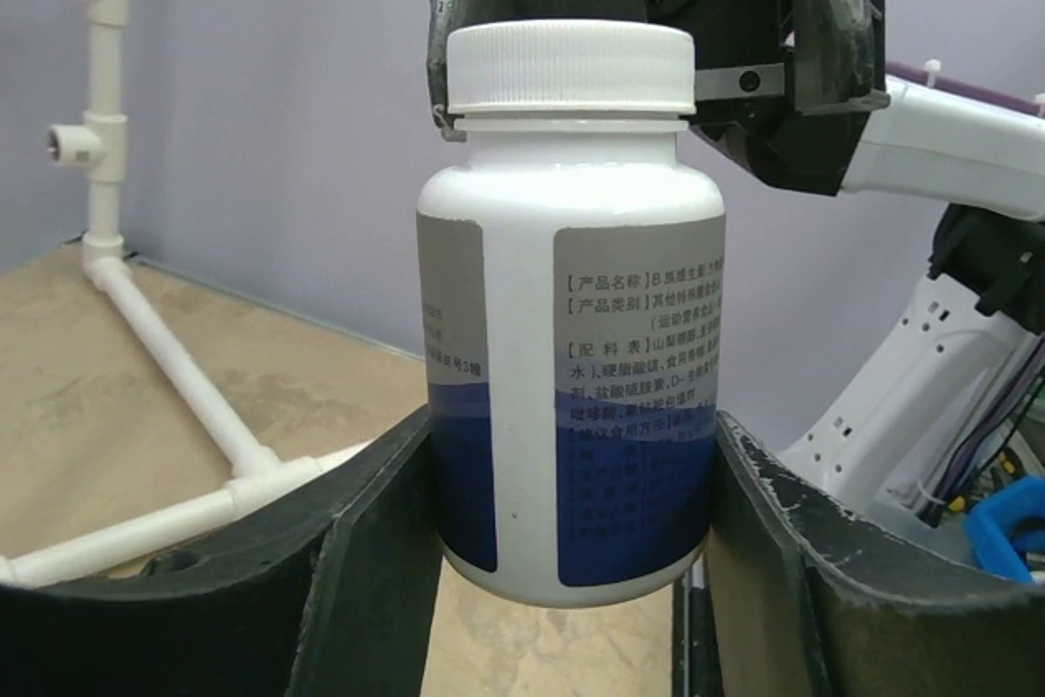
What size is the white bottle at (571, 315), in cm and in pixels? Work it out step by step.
Physical span ≈ 8.5 cm
Edge pixels: (571, 20), (571, 605)
Span in the image = 605 - 20 = 585 px
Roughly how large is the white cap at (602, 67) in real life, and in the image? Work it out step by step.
Physical span ≈ 3.6 cm
Edge pixels: (448, 66), (693, 68)
Span in the image = sqrt((693 - 448)^2 + (68 - 66)^2) = 245 px
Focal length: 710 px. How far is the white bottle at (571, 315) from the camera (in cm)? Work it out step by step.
Distance = focal length * physical span / span in the image = 710 * 8.5 / 585 = 10.3 cm
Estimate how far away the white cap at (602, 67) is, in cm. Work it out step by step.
Distance = focal length * physical span / span in the image = 710 * 3.6 / 245 = 10.4 cm
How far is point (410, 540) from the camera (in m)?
0.110
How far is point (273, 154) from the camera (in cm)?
78.5
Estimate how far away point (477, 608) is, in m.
0.539
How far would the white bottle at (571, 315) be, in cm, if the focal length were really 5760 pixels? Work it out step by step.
Distance = focal length * physical span / span in the image = 5760 * 8.5 / 585 = 83.7 cm
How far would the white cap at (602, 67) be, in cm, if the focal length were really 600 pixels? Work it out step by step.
Distance = focal length * physical span / span in the image = 600 * 3.6 / 245 = 8.8 cm
